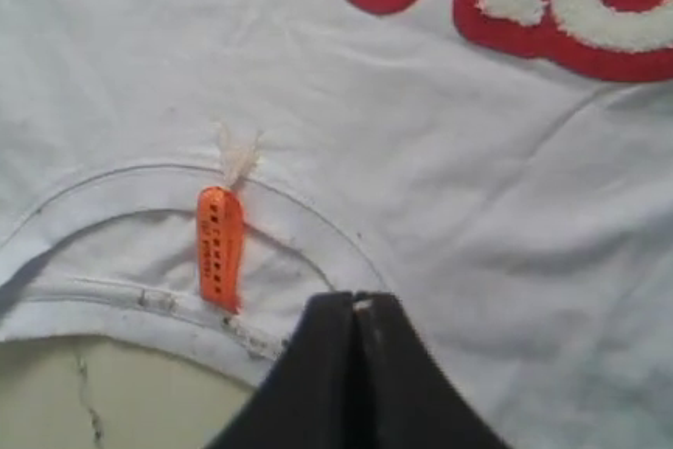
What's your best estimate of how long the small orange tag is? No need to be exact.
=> 2 inches
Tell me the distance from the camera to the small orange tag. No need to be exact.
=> 12 inches
